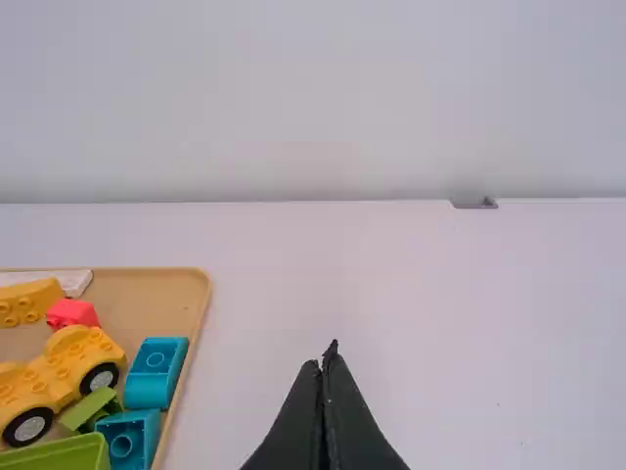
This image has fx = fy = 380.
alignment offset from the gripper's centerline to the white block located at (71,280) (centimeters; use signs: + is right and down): [-25.8, 13.8]
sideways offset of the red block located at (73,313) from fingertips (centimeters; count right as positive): -21.3
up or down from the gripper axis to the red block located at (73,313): down
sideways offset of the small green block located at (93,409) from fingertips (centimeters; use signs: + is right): -15.2
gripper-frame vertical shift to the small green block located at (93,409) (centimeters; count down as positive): 14.0
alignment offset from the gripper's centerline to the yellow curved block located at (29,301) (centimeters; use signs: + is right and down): [-26.7, 13.0]
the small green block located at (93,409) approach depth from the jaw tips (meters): 0.106
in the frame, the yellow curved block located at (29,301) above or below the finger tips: above
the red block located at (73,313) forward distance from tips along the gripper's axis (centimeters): 19.3
